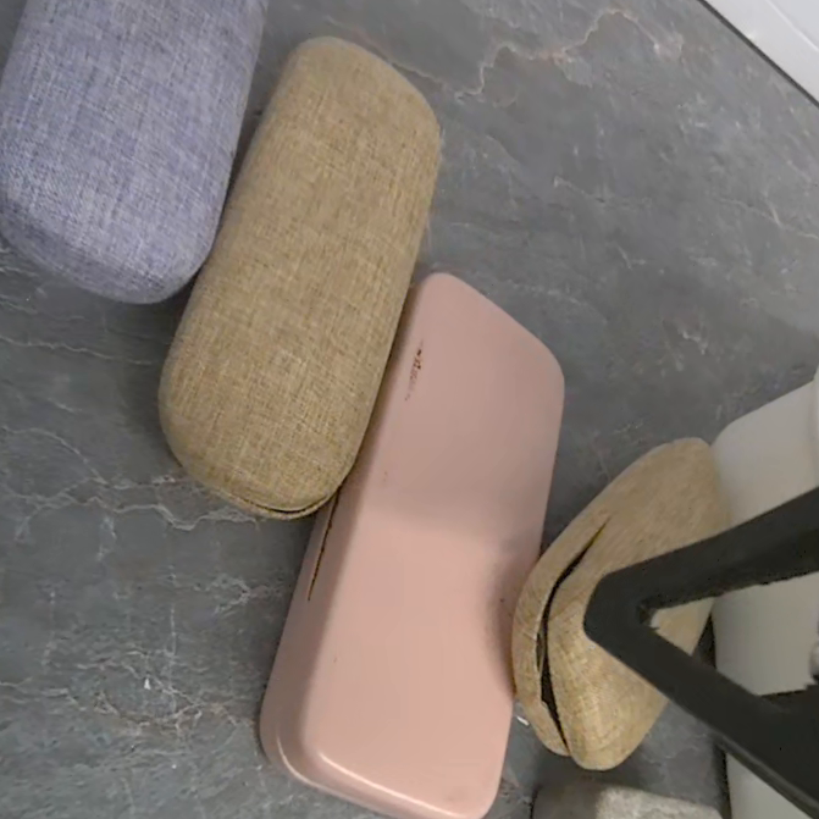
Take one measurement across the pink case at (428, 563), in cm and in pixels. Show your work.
Actual span ≈ 16.2 cm
Opposite edges: (363, 806), (498, 307)
Apparent span = √((498 - 363)² + (806 - 307)²) = 517 px
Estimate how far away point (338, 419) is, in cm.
23.5
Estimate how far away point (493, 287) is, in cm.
33.4
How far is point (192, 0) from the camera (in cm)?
22.9
